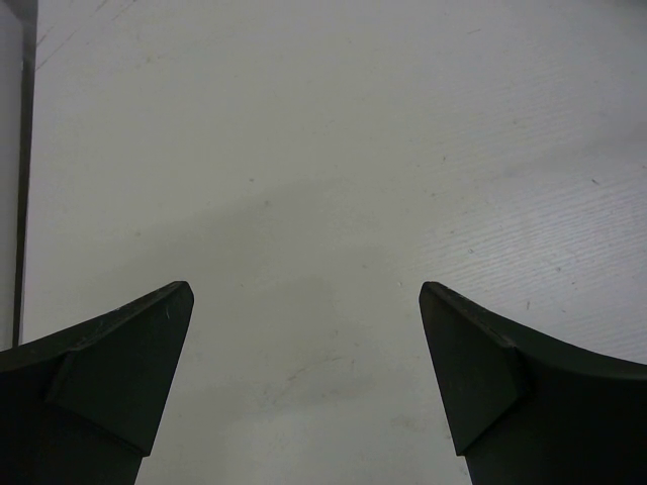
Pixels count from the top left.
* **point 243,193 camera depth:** 30 centimeters
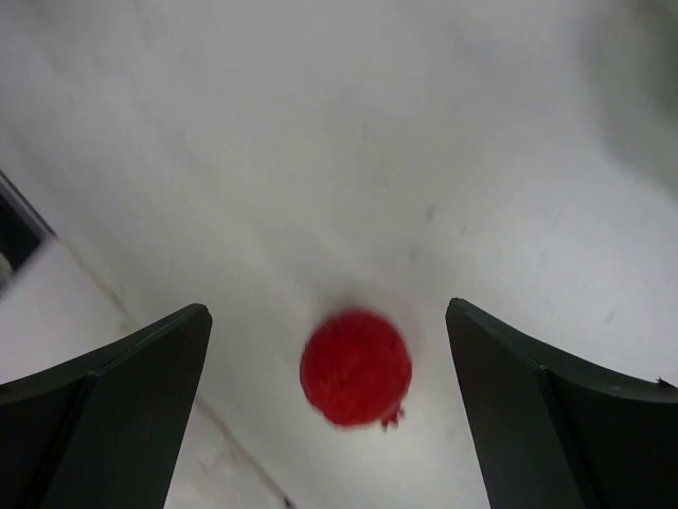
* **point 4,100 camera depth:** 34 centimeters
